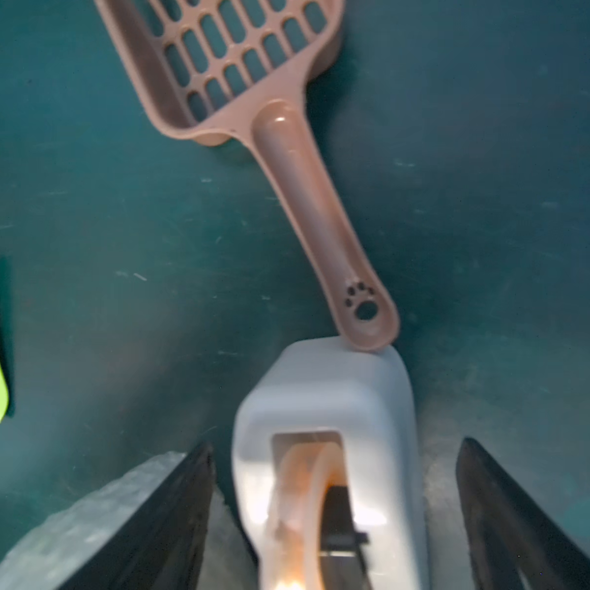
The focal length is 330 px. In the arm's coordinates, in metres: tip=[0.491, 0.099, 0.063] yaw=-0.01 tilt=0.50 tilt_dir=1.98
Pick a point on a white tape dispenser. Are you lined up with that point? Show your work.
White tape dispenser: at (329, 398)
Where the gripper would land: (328, 471)
Offset right in the image ≈ 0.000 m
Offset up in the image ≈ 0.019 m
Image right, in the arm's axes = (cos(yaw), sin(yaw)) = (cos(-0.01), sin(-0.01)) = (1.000, -0.010)
Image up, in the arm's axes = (-sin(yaw), cos(yaw)) = (0.010, 1.000)
Move = offset right × image right + offset up × image up = 0.000 × (1.000, -0.010) + 0.019 × (0.010, 1.000) = (0.000, 0.019) m
Target = tip + move = (0.491, 0.099) + (0.000, 0.019) = (0.491, 0.118) m
Length of the move = √(0.000² + 0.019²) = 0.019 m
Lined up (within 0.02 m)? 0.019 < 0.02, so yes
